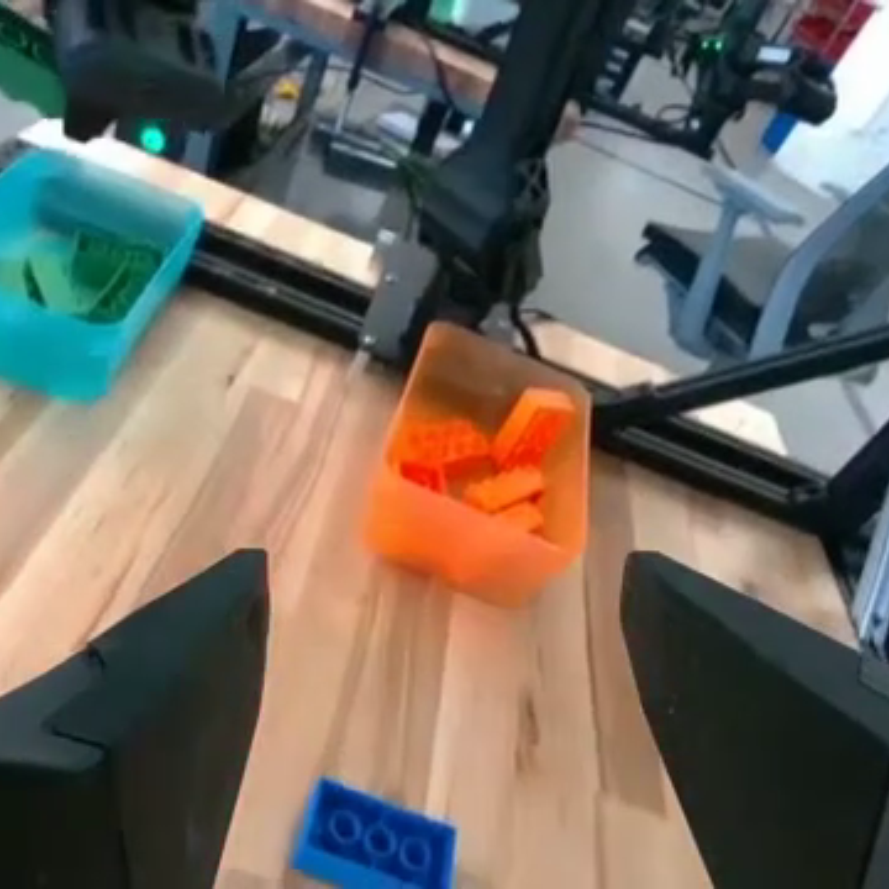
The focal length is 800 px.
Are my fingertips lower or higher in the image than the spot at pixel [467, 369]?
lower
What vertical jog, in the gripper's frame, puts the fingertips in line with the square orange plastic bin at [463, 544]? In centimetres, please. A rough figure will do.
15 down
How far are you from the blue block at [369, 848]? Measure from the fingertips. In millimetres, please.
264
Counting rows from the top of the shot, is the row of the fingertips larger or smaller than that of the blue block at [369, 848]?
smaller
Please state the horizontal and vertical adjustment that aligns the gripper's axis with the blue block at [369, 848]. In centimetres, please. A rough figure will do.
2 to the left, 21 down
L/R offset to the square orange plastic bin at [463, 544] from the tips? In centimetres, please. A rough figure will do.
3 to the right
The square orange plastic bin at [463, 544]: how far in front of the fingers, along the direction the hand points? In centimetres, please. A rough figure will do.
32
